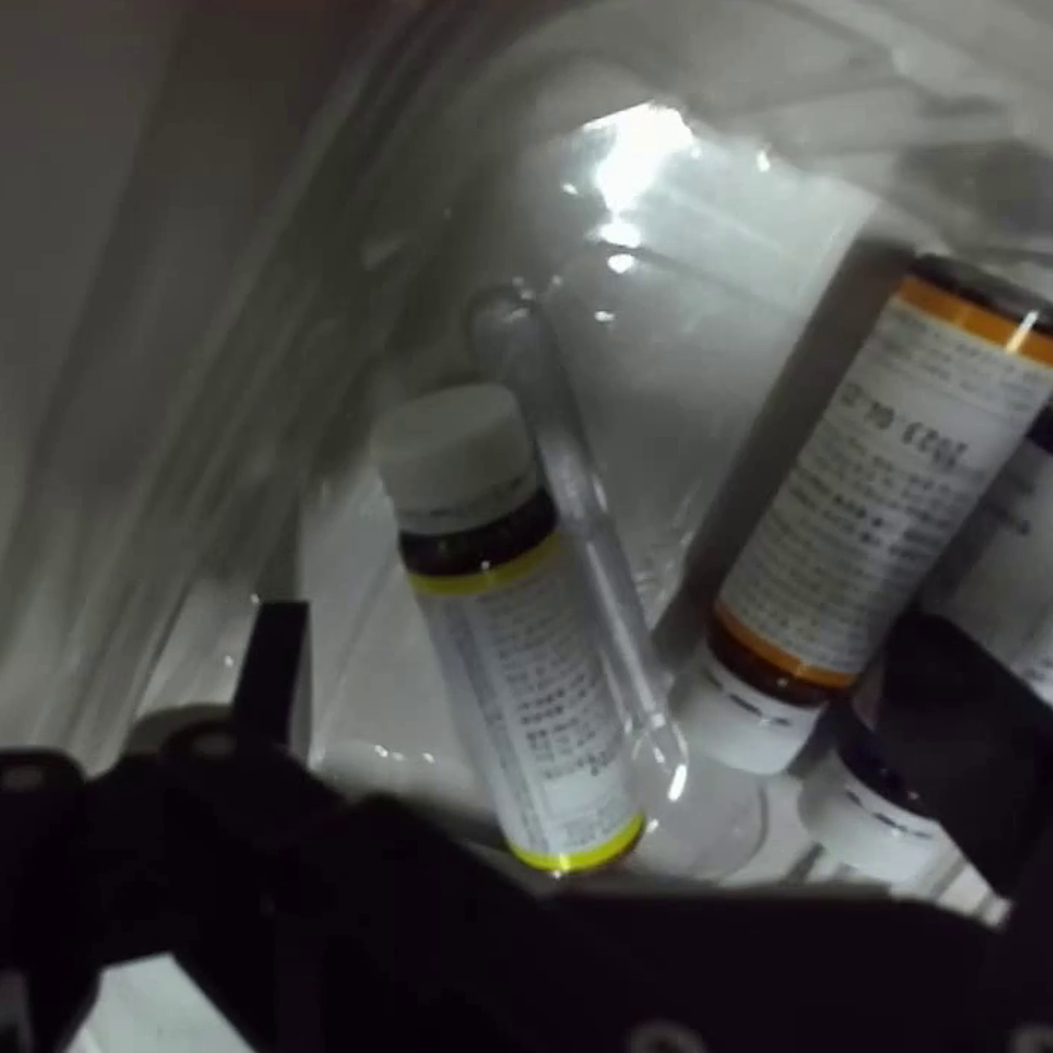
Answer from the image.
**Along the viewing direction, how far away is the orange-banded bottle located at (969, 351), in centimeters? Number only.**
14.6

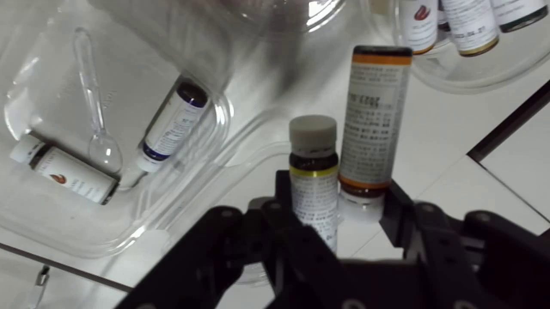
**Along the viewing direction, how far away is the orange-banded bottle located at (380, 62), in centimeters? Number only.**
12.6

